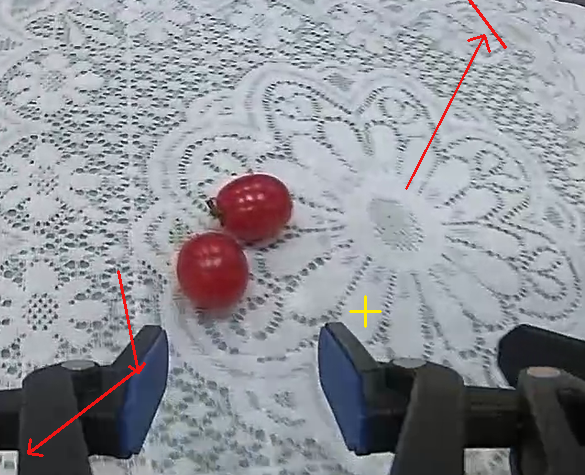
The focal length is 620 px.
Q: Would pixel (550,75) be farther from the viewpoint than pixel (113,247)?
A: Yes
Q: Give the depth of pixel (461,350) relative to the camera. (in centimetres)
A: 28.5 centimeters
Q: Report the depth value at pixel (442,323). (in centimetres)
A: 29.2 centimeters
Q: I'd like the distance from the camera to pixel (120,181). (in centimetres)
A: 29.6 centimeters
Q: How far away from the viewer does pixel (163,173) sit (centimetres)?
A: 30.5 centimeters
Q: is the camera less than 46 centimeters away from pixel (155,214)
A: Yes
